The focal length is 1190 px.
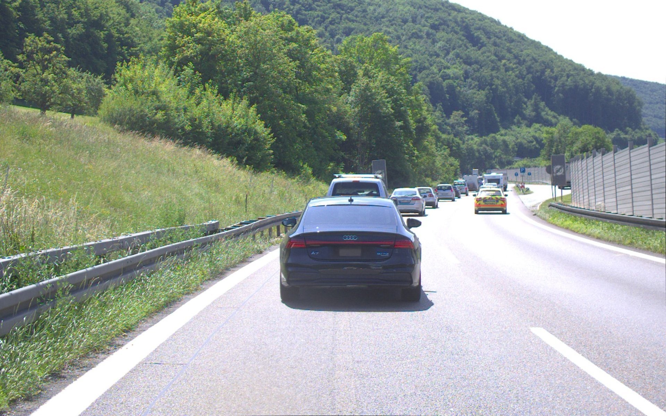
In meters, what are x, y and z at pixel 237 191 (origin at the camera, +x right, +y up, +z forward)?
(-4.14, 0.53, 52.77)

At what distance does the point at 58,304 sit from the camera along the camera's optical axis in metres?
10.1

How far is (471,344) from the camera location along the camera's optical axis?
11766mm

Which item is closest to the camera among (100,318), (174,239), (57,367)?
(57,367)

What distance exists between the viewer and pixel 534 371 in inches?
396

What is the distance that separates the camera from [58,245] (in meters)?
12.8

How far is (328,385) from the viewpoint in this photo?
9226 mm

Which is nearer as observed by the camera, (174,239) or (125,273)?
(125,273)

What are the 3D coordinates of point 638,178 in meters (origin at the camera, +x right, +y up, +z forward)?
(11.83, 0.98, 45.79)

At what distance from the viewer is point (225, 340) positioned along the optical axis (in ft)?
38.9

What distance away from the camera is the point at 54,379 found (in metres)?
8.75

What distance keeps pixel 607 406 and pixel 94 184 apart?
2760cm

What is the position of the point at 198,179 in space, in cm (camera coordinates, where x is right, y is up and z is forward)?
(-516, 94, 4637)

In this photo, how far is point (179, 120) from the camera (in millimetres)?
74040

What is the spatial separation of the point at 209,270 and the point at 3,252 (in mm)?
7850

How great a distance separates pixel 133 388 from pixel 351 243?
5.94 meters

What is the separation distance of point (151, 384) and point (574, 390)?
3252 mm

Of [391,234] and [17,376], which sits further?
[391,234]

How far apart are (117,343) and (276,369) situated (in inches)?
82.5

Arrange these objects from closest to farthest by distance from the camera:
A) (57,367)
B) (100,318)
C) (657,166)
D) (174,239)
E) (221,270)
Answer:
1. (57,367)
2. (100,318)
3. (174,239)
4. (221,270)
5. (657,166)

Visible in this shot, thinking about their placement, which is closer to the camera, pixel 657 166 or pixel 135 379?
pixel 135 379

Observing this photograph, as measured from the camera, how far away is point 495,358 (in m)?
10.8

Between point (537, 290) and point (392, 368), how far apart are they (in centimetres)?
847
